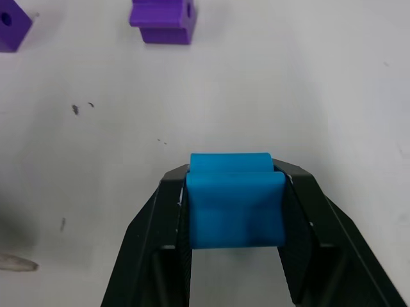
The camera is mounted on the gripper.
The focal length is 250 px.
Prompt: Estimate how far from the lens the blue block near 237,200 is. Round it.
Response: 8 cm.

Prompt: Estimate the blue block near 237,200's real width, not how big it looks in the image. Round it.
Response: 3 cm.

